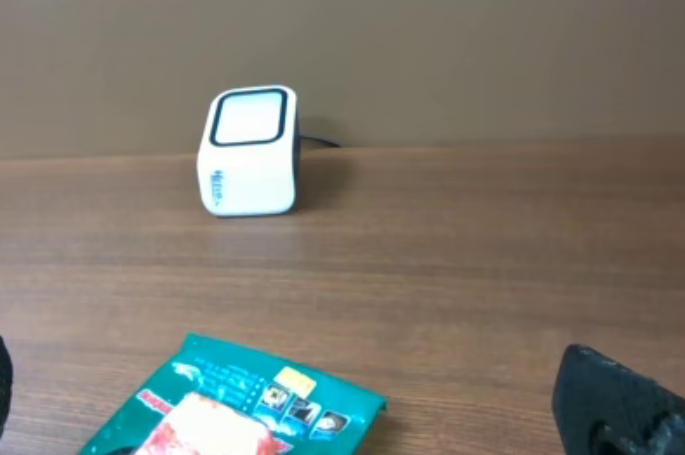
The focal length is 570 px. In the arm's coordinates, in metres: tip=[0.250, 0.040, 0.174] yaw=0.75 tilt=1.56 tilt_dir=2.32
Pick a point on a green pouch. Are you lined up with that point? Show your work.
Green pouch: pixel (313, 408)
Where the gripper would land if it went straight down: below the image
Gap right in the image ≈ -0.006 m
Gap up in the image ≈ 0.141 m
Image right, in the arm's axes = (cos(yaw), sin(yaw)) = (cos(0.75), sin(0.75)) = (0.732, 0.682)
Image up, in the arm's axes = (-sin(yaw), cos(yaw)) = (-0.682, 0.732)
Move = gap right * image right + gap up * image up = -0.006 * (0.732, 0.682) + 0.141 * (-0.682, 0.732) = (-0.101, 0.099) m
Goal = tip + move = (0.250, 0.040) + (-0.101, 0.099) = (0.149, 0.139) m
Length of the move = sqrt((-0.101)^2 + 0.099^2) = 0.141 m
Lined up (within 0.02 m)? 0.141 >= 0.02, so no
